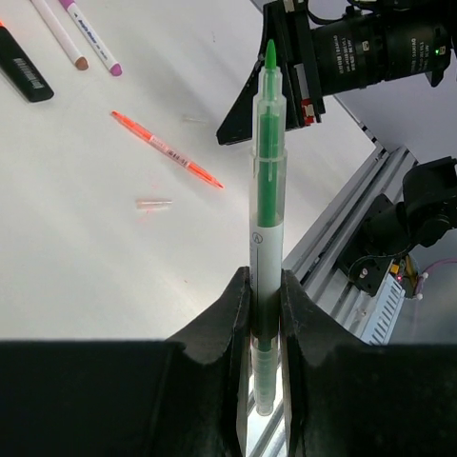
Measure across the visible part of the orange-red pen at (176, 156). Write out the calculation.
Physical size ≈ 13.8 cm
Endpoints: (112, 111), (221, 188)
Apparent size = √((221 - 112)² + (188 - 111)²) = 133 px
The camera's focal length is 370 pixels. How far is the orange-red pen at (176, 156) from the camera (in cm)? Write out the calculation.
Distance = focal length × physical size / apparent size = 370 × 13.8 / 133 = 38.4 cm
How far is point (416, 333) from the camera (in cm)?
51.6
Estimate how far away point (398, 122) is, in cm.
75.0
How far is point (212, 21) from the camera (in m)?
0.57
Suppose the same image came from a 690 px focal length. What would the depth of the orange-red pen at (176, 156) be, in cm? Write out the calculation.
Distance = focal length × physical size / apparent size = 690 × 13.8 / 133 = 71.6 cm
